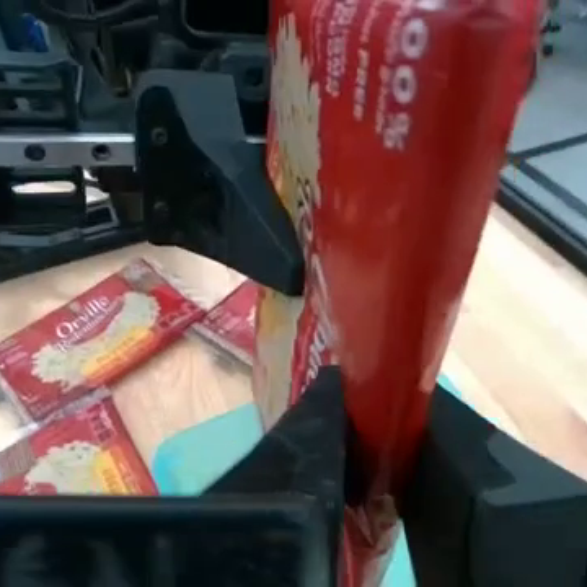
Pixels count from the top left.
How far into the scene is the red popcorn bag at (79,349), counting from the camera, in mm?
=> Around 439 millimetres
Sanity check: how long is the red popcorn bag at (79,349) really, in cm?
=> Around 16.1 centimetres
